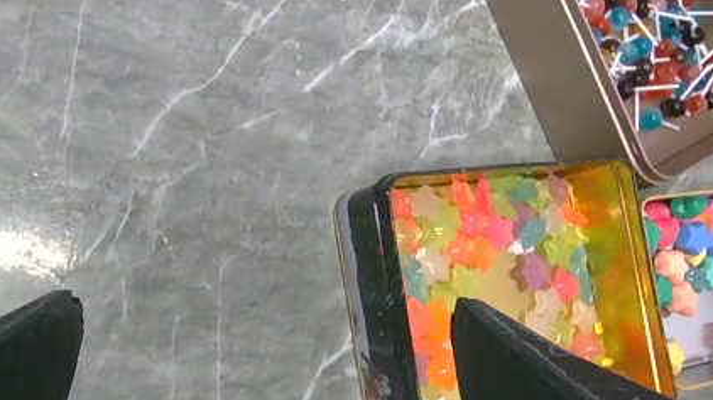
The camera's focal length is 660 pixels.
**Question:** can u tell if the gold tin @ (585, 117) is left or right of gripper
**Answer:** right

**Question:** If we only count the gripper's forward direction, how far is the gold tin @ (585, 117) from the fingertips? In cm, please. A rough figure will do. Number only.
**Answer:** 23

